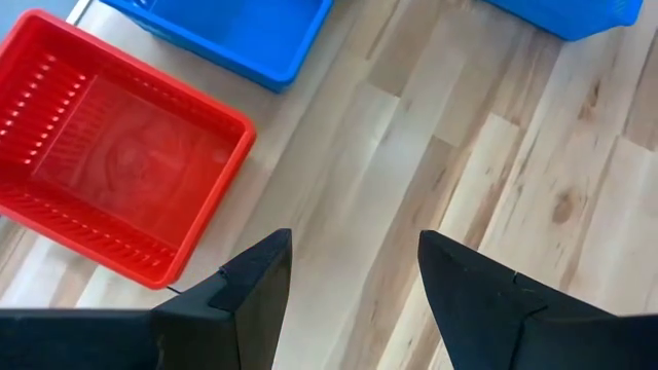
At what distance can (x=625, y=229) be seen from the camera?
335 millimetres

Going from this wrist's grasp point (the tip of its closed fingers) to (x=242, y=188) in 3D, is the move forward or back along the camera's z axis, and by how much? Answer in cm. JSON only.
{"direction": "forward", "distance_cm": 15.8}

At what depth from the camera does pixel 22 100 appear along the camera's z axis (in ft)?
0.717

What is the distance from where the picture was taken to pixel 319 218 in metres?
0.313

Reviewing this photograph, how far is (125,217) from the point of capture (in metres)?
0.255

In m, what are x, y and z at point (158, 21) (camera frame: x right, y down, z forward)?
(-0.116, -0.112, 0.220)

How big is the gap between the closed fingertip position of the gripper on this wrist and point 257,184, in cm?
17.6

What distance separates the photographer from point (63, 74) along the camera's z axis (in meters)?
0.235

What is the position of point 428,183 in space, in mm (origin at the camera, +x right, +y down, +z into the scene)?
(94, -5, 324)

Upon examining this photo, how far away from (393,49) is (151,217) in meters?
0.271

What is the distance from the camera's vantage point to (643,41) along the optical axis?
358 mm

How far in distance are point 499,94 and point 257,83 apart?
9.52 inches

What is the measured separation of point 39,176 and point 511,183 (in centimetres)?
40.6

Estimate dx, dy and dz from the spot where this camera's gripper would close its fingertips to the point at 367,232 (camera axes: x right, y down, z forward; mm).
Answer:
(24, 23, 206)

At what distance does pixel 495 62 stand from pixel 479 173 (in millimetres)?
119

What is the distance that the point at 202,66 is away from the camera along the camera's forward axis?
10.98 inches

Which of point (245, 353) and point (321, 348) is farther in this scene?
point (321, 348)

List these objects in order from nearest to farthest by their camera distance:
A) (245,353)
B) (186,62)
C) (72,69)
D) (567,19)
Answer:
1. (245,353)
2. (72,69)
3. (186,62)
4. (567,19)

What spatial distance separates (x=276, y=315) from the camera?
0.087 meters

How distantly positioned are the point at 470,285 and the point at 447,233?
25.9 cm

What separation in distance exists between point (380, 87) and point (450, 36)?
0.094 m

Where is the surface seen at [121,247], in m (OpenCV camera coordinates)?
(-0.135, 0.038, 0.212)

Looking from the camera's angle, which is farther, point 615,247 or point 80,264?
point 615,247

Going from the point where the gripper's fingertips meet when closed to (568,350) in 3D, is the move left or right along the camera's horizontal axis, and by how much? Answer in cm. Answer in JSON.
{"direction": "right", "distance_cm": 2.6}

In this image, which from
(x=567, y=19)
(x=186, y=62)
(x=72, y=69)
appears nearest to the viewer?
(x=72, y=69)

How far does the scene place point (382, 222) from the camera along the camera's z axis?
31.7 cm

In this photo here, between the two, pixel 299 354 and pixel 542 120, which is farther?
pixel 542 120
